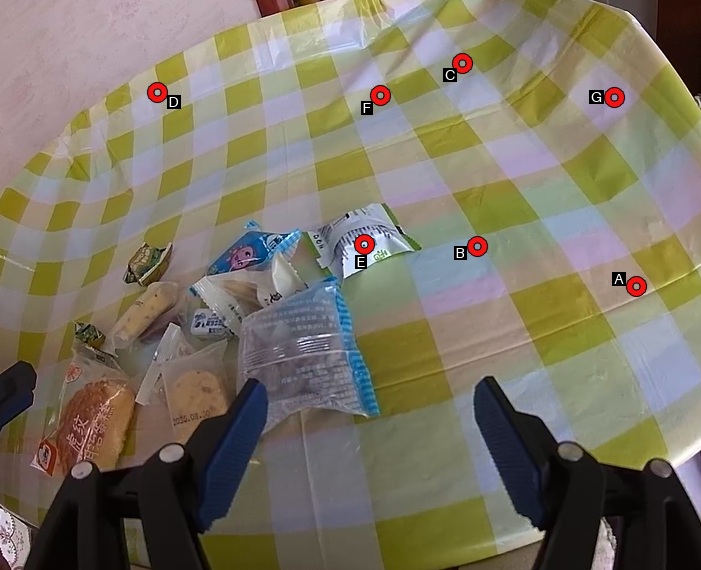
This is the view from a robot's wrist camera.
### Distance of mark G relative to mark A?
around 0.180 meters

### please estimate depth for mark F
around 0.388 meters

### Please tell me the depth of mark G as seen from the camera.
around 0.209 meters

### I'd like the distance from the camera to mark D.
around 0.437 meters

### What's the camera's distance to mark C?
around 0.351 meters

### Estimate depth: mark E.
around 0.231 meters

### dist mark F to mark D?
around 0.369 meters

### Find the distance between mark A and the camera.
around 0.180 meters

